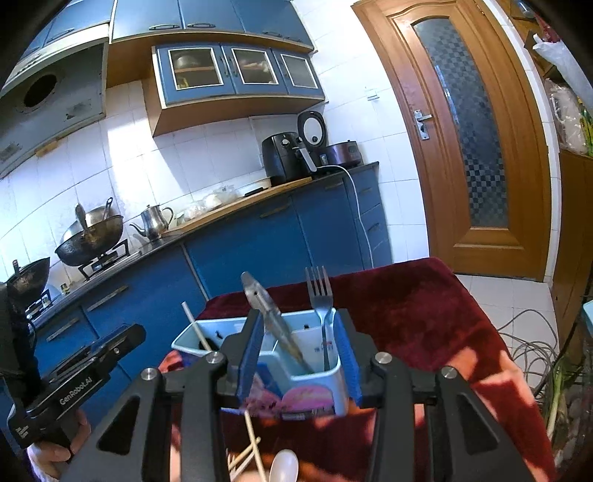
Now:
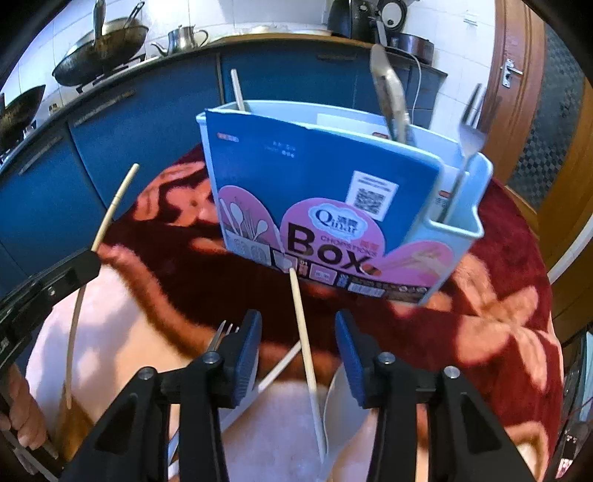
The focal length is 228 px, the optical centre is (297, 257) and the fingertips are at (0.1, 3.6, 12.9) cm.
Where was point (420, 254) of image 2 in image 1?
[301, 394]
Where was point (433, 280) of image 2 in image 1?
[329, 401]
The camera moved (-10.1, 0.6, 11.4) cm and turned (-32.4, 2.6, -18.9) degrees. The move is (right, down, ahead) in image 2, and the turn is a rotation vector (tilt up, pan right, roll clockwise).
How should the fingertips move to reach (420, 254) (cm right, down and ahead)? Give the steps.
Same point in image 1: (301, 394)
Lens distortion: too large to triangulate
Depth ≈ 11.8 cm
Right of the camera ≈ 7.1 cm
Down from the camera ≈ -0.2 cm
Offset = (right, down, depth) - fingertips = (7.1, -0.2, 11.8) - (0.1, 3.6, 12.9) = (7.0, -3.8, -1.1) cm
If I closed now, would that point be between the fingertips? no
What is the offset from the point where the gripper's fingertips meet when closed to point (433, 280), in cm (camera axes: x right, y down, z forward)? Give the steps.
Same point in image 1: (329, 401)
Lens distortion: too large to triangulate
Depth ≈ 13.5 cm
Right of the camera ≈ 9.3 cm
Down from the camera ≈ 1.6 cm
Offset = (right, down, depth) - fingertips = (9.3, 1.6, 13.5) - (0.1, 3.6, 12.9) = (9.2, -2.0, 0.6) cm
If I closed now, would that point be between the fingertips? no
